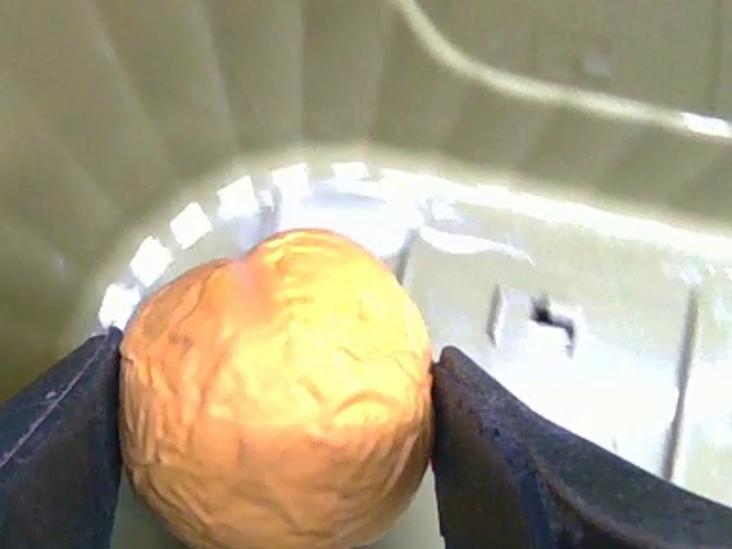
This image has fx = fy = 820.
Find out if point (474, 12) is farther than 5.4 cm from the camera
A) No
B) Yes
B
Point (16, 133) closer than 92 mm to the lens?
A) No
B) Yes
A
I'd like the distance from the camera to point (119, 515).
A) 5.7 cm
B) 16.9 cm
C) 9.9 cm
B
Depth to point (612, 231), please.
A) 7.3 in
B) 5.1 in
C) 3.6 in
A
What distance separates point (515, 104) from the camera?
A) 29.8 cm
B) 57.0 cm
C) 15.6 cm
C
